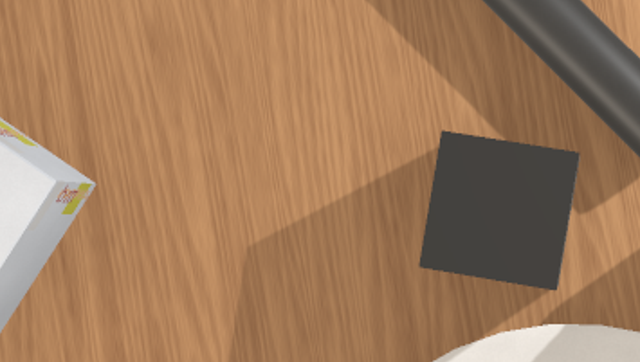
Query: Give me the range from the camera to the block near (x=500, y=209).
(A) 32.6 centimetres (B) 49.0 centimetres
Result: B
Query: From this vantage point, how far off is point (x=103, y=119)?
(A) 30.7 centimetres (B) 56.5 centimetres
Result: B
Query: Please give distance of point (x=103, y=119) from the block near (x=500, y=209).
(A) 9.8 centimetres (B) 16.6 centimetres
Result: B
